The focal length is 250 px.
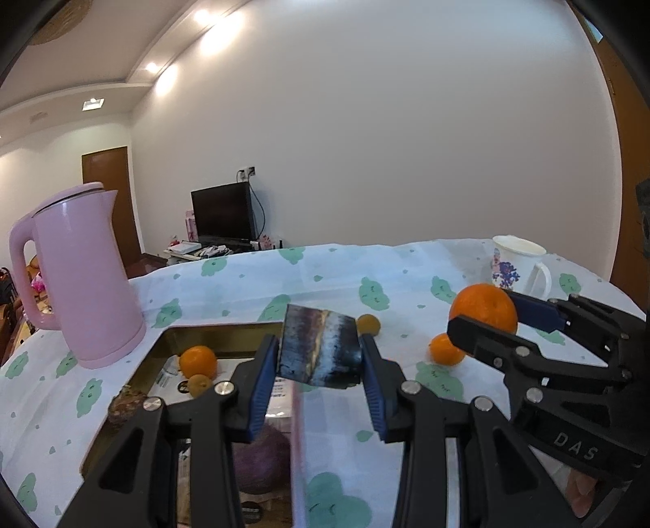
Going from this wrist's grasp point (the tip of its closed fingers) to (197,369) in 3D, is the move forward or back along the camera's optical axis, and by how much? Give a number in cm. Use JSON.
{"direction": "forward", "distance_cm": 7.5}

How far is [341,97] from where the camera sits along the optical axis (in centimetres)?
116.4

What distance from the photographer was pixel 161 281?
1.183ft

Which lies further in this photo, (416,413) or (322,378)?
(322,378)

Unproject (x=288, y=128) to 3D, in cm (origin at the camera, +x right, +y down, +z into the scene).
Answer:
(-19.6, -98.2, 141.1)

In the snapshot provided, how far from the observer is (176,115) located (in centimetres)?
194.6

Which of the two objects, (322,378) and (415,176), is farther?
(415,176)

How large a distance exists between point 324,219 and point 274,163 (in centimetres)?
54.3

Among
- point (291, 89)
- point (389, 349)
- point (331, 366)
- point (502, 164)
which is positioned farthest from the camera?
point (291, 89)

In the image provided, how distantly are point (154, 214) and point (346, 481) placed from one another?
11.995 ft

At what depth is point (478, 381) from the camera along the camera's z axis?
0.627ft

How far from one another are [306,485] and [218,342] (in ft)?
0.561

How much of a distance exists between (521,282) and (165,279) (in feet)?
1.863

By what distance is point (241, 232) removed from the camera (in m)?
1.764

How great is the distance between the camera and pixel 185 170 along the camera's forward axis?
2119mm

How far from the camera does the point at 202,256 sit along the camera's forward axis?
5.845 ft

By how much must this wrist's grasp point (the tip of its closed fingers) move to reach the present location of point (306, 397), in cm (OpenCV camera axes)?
(-1.1, 7.2, 7.4)

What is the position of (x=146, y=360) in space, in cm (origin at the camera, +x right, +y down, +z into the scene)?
(-16.4, 7.9, 18.6)

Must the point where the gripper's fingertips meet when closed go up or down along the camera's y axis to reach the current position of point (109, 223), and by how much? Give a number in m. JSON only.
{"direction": "up", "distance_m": 0.107}

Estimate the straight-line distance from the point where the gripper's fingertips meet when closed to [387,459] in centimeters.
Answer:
10.8

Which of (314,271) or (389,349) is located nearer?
(389,349)

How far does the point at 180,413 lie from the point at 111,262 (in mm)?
291

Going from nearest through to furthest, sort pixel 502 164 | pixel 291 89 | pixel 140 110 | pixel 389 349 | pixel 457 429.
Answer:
pixel 457 429
pixel 389 349
pixel 502 164
pixel 291 89
pixel 140 110

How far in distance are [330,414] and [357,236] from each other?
133.2 centimetres

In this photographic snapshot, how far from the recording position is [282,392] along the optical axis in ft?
0.684

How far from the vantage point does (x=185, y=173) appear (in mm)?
2124

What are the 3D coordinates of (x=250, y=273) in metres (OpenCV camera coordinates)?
(-0.107, -0.007, 0.379)
